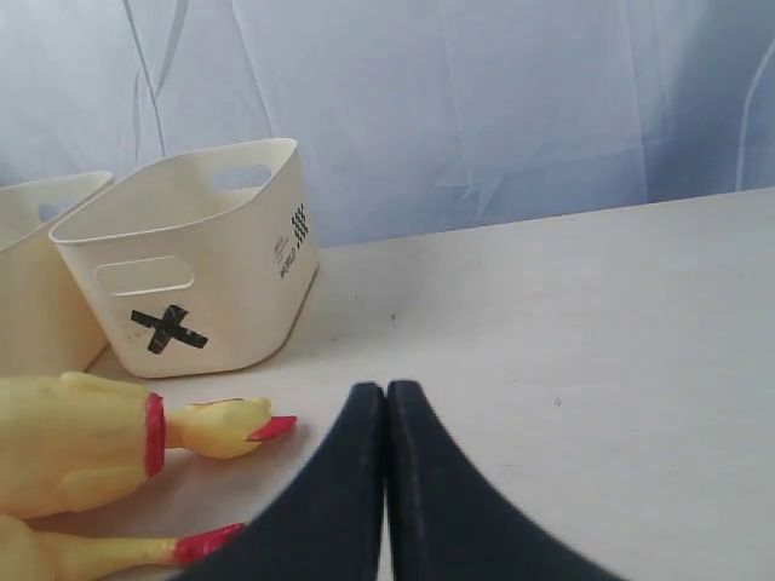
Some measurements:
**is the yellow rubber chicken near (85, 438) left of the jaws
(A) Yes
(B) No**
(A)

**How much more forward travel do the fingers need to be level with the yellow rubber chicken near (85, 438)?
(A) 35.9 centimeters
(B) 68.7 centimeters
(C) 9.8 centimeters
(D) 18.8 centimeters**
(D)

